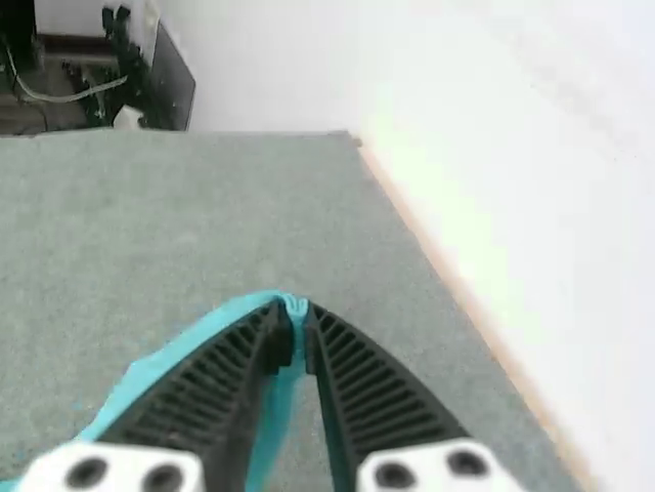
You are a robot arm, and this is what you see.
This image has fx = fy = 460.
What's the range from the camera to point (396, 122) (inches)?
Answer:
approximately 20.7 inches
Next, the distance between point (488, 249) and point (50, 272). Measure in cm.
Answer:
approximately 39.1 centimeters
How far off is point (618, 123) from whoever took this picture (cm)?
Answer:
approximately 34.2 centimeters
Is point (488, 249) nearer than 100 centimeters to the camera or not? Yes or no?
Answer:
yes
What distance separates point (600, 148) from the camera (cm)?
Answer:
approximately 35.7 centimeters
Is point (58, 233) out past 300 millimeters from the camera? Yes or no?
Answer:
yes
